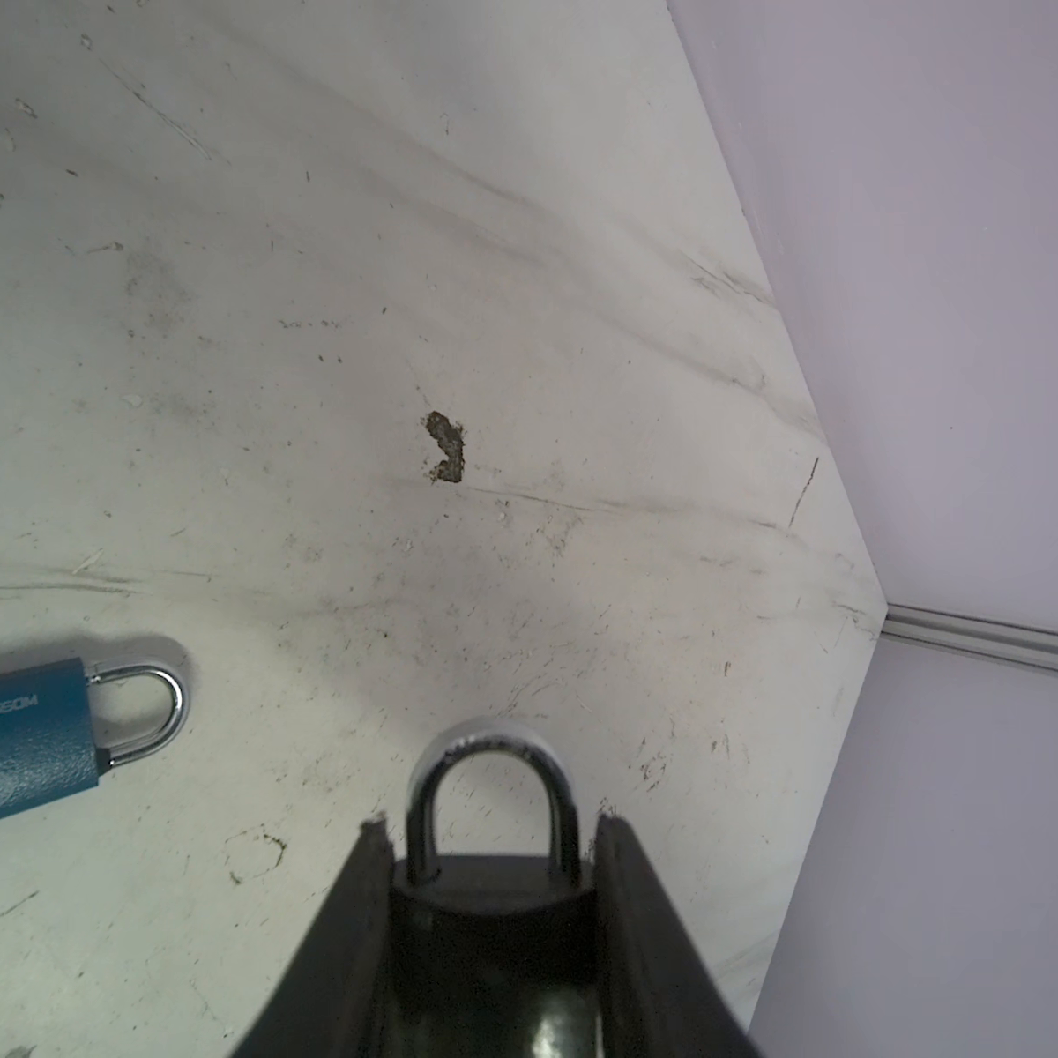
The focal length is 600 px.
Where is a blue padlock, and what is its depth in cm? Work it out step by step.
Position in the image: (16, 747)
Edge pixels: (44, 664), (74, 792)
Apparent size = √((74 − 44)² + (792 − 664)²) = 131 px
True size ≈ 3.7 cm
Depth = focal length × true size ÷ apparent size = 600 × 3.7 ÷ 131 = 16.9 cm
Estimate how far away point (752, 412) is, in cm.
44.0
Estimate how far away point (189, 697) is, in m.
0.206
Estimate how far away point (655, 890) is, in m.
0.077
